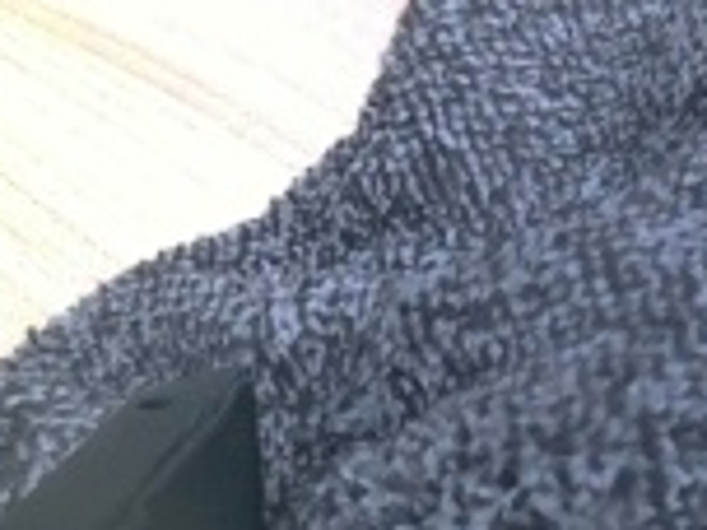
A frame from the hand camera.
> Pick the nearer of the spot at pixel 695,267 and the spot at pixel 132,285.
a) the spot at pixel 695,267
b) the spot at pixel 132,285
a)
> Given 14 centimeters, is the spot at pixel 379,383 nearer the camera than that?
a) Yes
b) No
a)
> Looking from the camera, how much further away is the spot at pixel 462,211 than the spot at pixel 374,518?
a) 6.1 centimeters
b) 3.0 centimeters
b)
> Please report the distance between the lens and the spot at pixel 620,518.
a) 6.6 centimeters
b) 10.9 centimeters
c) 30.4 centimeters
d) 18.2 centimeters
a)
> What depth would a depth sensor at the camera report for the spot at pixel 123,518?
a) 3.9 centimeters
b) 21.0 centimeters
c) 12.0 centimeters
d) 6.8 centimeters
d)
